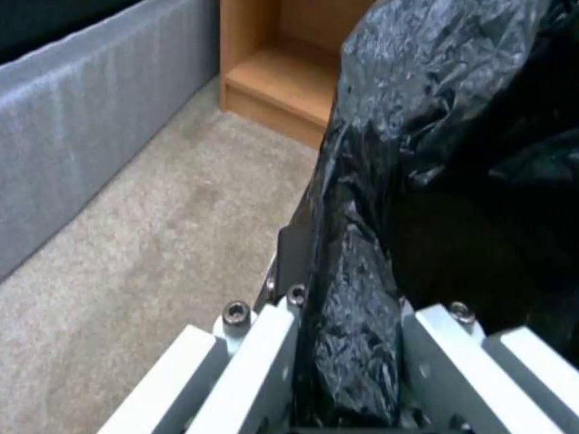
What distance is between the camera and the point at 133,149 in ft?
1.920

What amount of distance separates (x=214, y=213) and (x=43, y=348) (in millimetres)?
272

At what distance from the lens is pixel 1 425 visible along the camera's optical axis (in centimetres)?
34.0

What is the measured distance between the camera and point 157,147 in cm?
62.7

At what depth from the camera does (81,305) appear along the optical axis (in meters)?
0.428

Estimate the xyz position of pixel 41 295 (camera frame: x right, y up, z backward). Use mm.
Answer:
(-332, -79, -426)

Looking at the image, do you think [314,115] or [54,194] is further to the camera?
[314,115]

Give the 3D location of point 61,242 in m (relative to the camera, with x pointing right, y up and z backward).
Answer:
(-0.339, -0.029, -0.474)

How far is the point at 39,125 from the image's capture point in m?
0.411

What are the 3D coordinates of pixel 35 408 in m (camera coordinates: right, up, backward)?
(-0.283, -0.160, -0.353)

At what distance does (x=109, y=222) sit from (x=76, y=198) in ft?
0.175

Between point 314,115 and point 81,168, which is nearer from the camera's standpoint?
point 81,168

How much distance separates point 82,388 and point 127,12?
1.446 feet

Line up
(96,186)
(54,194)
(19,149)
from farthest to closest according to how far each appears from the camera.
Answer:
(96,186), (54,194), (19,149)

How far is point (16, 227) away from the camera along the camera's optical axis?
0.418 meters

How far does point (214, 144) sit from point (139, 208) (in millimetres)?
190

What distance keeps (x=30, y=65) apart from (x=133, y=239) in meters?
0.212

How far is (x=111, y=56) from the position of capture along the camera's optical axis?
0.490 m

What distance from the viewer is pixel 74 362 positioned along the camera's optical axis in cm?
38.6

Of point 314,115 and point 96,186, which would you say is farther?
point 314,115

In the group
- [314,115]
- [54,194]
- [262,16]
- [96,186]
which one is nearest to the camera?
[54,194]

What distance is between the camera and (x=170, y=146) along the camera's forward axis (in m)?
0.636

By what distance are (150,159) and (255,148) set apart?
20.7cm
